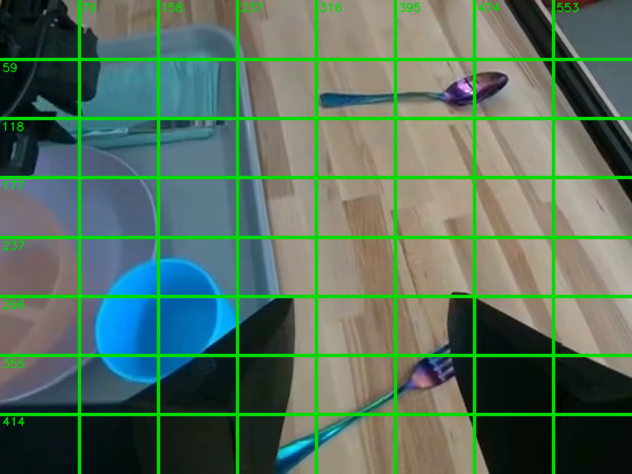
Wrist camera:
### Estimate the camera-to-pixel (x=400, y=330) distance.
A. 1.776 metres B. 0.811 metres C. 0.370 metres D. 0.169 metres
C. 0.370 metres

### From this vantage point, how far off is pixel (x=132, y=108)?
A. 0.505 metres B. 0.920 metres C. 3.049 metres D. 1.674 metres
A. 0.505 metres

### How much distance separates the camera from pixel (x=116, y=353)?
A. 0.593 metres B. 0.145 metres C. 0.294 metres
C. 0.294 metres

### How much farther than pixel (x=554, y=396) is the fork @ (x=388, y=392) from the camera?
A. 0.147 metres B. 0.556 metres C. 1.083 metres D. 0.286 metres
D. 0.286 metres

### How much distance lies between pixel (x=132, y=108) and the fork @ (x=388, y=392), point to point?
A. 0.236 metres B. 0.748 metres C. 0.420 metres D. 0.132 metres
C. 0.420 metres

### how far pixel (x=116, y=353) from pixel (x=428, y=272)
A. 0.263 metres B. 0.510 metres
A. 0.263 metres

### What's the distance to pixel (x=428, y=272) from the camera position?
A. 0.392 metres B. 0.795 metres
A. 0.392 metres

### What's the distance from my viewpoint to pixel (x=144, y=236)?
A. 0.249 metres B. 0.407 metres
B. 0.407 metres

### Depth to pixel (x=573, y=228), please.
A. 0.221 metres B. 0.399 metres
B. 0.399 metres

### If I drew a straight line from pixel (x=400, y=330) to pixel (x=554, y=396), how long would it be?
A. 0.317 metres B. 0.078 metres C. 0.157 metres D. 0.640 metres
A. 0.317 metres

